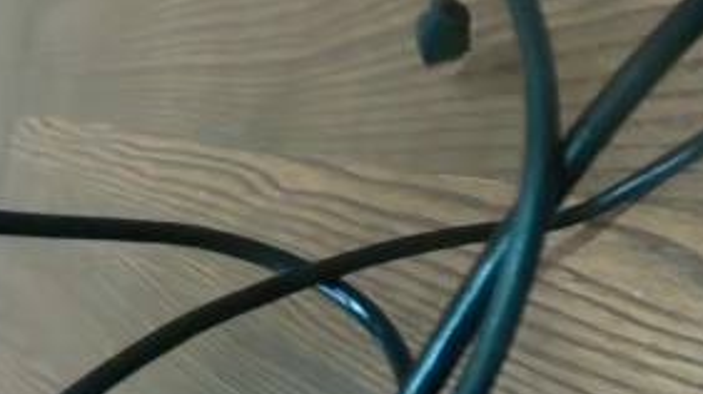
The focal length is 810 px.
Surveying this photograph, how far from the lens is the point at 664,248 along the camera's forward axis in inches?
7.14

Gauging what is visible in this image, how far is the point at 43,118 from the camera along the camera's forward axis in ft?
2.219

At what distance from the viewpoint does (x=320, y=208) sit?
0.309 metres

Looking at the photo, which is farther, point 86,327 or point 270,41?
point 86,327

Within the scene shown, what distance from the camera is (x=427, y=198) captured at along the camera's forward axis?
257 millimetres

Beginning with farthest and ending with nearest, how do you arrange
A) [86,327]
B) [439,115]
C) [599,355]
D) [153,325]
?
[86,327] > [153,325] > [439,115] > [599,355]

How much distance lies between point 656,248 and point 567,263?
0.027 metres

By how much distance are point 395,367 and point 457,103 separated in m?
0.084

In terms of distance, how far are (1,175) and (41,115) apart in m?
0.116

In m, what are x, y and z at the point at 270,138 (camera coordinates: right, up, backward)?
(-0.033, 0.024, -0.352)

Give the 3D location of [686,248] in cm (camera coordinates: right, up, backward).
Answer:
(7.6, -1.2, -17.6)

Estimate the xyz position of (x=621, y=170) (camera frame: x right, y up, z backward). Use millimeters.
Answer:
(68, 6, -196)

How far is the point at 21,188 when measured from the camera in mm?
701

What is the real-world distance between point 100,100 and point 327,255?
1.037ft

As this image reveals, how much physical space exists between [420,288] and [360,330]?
3.3cm

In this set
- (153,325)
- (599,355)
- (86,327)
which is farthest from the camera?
(86,327)

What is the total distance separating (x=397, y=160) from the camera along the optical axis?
273 millimetres

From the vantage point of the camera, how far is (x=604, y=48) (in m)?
0.208

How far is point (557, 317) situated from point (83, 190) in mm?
423

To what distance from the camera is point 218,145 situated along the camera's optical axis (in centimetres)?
39.3

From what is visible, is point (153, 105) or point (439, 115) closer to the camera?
point (439, 115)

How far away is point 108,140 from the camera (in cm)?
53.0

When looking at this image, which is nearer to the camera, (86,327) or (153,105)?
(153,105)
